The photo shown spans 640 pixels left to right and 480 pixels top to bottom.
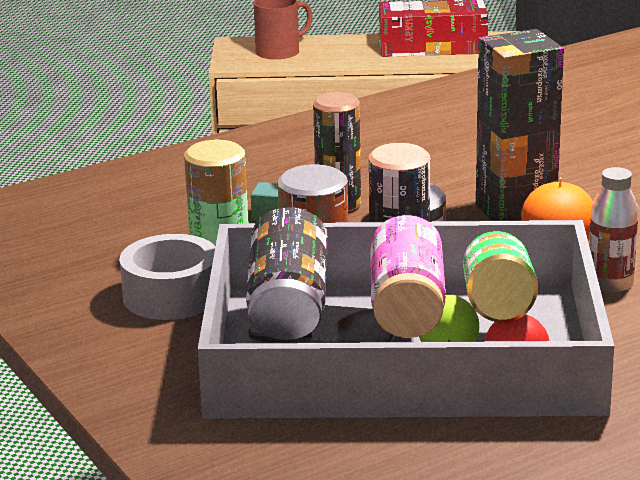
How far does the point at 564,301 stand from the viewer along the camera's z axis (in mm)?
1785

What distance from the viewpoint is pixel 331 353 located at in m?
1.571

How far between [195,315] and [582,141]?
0.629 metres

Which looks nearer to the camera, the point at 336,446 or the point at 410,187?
the point at 336,446

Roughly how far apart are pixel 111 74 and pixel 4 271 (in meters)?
2.368

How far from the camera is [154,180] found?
208.7 centimetres

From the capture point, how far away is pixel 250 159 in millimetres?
2136

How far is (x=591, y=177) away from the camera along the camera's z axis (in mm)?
2064

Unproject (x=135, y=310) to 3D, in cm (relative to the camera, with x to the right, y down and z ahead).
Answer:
(-19.2, 7.3, 178.7)

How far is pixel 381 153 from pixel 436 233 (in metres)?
0.177

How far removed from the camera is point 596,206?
1.780m

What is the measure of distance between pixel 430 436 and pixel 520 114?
469 millimetres

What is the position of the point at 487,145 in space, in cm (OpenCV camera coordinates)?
(18.9, -10.7, 193.9)

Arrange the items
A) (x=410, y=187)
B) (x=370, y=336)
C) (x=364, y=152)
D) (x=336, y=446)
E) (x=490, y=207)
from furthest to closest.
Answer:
(x=364, y=152) > (x=490, y=207) > (x=410, y=187) > (x=370, y=336) > (x=336, y=446)

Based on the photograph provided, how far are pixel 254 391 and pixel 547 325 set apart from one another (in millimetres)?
332

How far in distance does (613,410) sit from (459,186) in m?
0.513

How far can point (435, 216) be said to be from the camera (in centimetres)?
193.1

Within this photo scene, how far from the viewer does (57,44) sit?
4.403 metres

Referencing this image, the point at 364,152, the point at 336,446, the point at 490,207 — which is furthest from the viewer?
the point at 364,152

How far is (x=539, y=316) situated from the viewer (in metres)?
1.758

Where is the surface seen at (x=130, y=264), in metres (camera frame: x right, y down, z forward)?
(-0.197, 0.025, 1.785)

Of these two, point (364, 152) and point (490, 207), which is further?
point (364, 152)

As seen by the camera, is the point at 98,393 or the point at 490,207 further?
the point at 490,207
